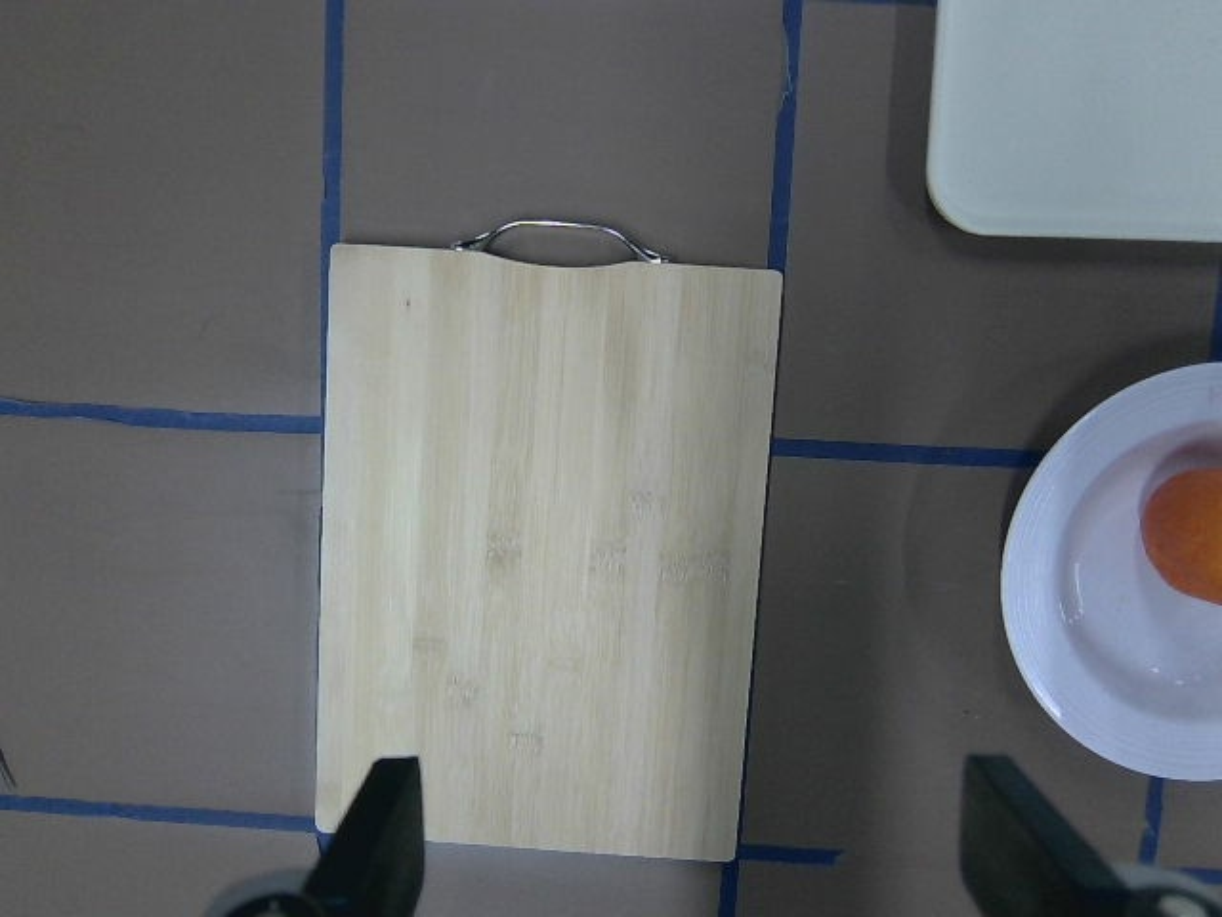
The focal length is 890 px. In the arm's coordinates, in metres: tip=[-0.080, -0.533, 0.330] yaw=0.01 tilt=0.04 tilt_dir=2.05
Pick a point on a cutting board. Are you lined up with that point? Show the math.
Cutting board: pixel (545, 478)
Going straight down, the gripper lands at: (655, 520)
Offset right in the picture ≈ -0.061 m
Offset up in the picture ≈ 0.025 m
Picture right, in the arm's axes = (cos(yaw), sin(yaw)) = (cos(0.01), sin(0.01)) = (1.000, 0.010)
Picture up, in the arm's axes = (-sin(yaw), cos(yaw)) = (-0.010, 1.000)
Move = offset right × picture right + offset up × picture up = -0.061 × (1.000, 0.010) + 0.025 × (-0.010, 1.000) = (-0.061, 0.024) m
New position = tip + move = (-0.080, -0.533) + (-0.061, 0.024) = (-0.141, -0.509) m
Distance to move = √((-0.061)² + 0.024²) = 0.066 m
Lined up (within 0.02 m)? 0.066 ≥ 0.02, so no
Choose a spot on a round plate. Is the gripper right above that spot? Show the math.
Round plate: pixel (1117, 650)
Going straight down, the gripper lands at: (655, 520)
Offset right in the picture ≈ 0.252 m
Offset up in the picture ≈ -0.077 m
Picture right, in the arm's axes = (cos(yaw), sin(yaw)) = (cos(0.01), sin(0.01)) = (1.000, 0.010)
Picture up, in the arm's axes = (-sin(yaw), cos(yaw)) = (-0.010, 1.000)
Move = offset right × picture right + offset up × picture up = 0.252 × (1.000, 0.010) + (-0.077) × (-0.010, 1.000) = (0.253, -0.074) m
New position = tip + move = (-0.080, -0.533) + (0.253, -0.074) = (0.173, -0.607) m
Distance to move = √(0.253² + (-0.074)²) = 0.264 m
Lined up (within 0.02 m)? 0.264 ≥ 0.02, so no
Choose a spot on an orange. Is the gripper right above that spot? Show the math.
Orange: pixel (1180, 516)
Going straight down, the gripper lands at: (655, 520)
Offset right in the picture ≈ 0.260 m
Offset up in the picture ≈ 0.002 m
Picture right, in the arm's axes = (cos(yaw), sin(yaw)) = (cos(0.01), sin(0.01)) = (1.000, 0.010)
Picture up, in the arm's axes = (-sin(yaw), cos(yaw)) = (-0.010, 1.000)
Move = offset right × picture right + offset up × picture up = 0.260 × (1.000, 0.010) + 0.002 × (-0.010, 1.000) = (0.260, 0.005) m
New position = tip + move = (-0.080, -0.533) + (0.260, 0.005) = (0.180, -0.528) m
Distance to move = √(0.260² + 0.005²) = 0.260 m
Lined up (within 0.02 m)? 0.260 ≥ 0.02, so no
